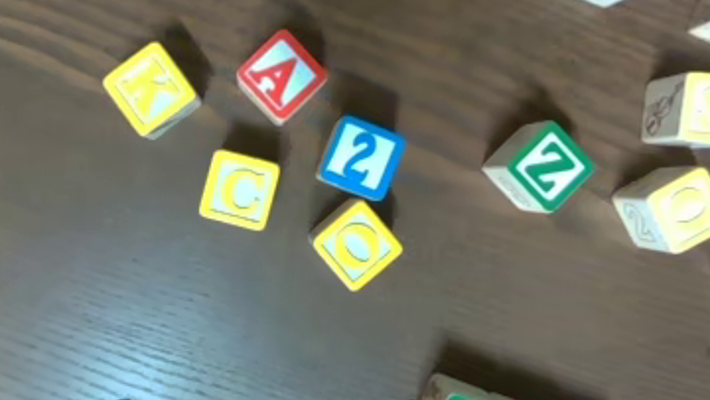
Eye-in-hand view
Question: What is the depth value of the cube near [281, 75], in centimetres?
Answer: Approximately 27.5 centimetres.

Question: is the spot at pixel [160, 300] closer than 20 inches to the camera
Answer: Yes.

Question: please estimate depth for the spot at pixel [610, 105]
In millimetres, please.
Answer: Roughly 330 millimetres from the viewpoint.

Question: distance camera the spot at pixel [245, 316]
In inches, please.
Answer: It's 12.1 inches away.

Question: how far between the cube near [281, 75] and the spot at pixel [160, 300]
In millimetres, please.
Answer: Close to 122 millimetres.

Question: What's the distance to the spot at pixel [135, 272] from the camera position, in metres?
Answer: About 0.298 metres from the camera.

